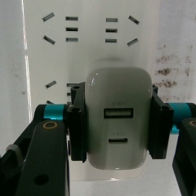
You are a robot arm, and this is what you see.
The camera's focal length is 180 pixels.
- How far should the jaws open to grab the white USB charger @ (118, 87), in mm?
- Around 31 millimeters, I'd say.
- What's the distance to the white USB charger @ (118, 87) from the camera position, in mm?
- The white USB charger @ (118, 87) sits about 87 millimeters away.
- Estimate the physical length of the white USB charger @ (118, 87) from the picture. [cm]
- close to 5.4 centimeters
